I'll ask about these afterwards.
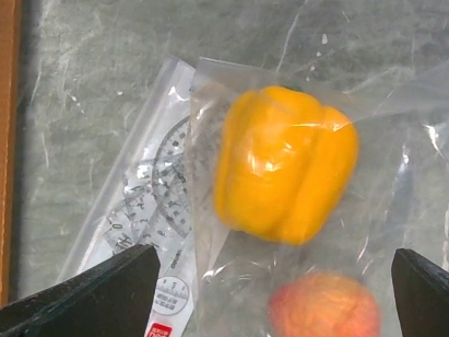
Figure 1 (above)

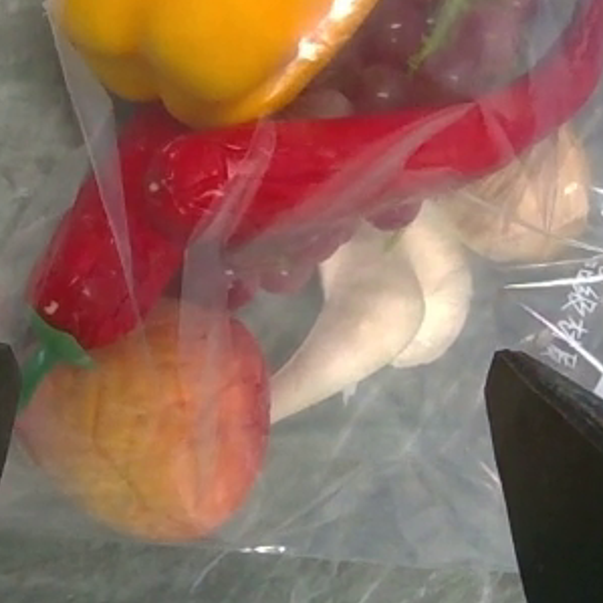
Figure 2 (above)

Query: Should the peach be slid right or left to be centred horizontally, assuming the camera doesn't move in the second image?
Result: right
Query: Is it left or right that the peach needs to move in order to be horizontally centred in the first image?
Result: left
